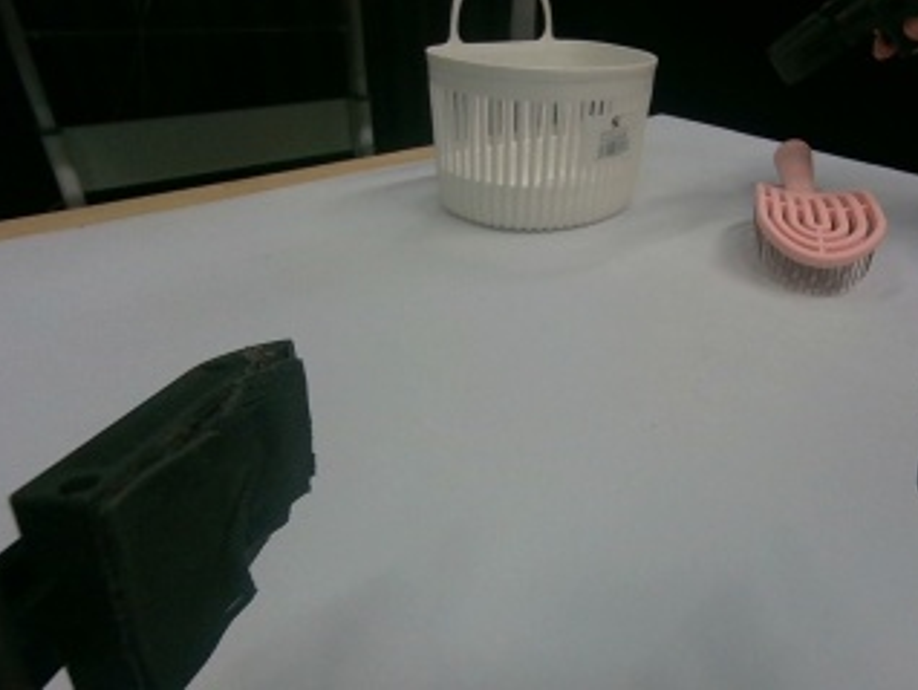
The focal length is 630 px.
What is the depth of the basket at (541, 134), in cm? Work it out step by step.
Physical size ≈ 14.1 cm
Opposite edges: (431, 114), (648, 114)
Size in the image = 648 − 431 = 217 px
Distance from the camera = focal length × physical size ÷ size in the image = 630 × 14.1 ÷ 217 = 40.9 cm
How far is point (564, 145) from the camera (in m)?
0.382
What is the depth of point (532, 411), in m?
0.254
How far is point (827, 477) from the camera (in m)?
0.231
